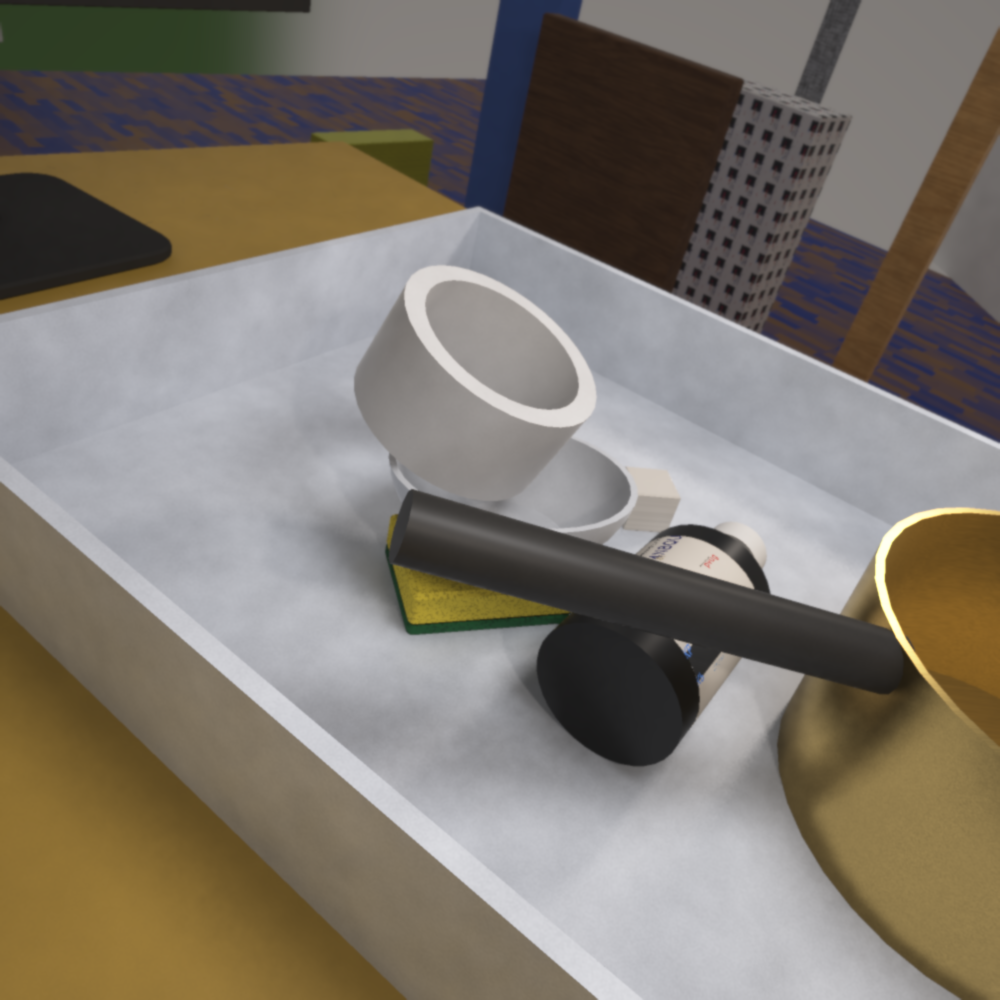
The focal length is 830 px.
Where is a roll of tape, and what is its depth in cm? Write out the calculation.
Pixel: (456, 408)
Edges: (384, 321), (557, 451)
Size in the image = √((557 - 384)² + (451 - 321)²) = 216 px
True size ≈ 8.8 cm
Distance = focal length × true size / size in the image = 830 × 8.8 / 216 = 33.8 cm
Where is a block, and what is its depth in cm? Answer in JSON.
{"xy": [652, 500], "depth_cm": 43.7}
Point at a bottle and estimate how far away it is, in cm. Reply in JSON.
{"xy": [641, 672], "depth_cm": 29.5}
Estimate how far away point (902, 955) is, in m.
0.286
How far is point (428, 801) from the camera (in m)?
0.297
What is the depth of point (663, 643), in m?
0.297
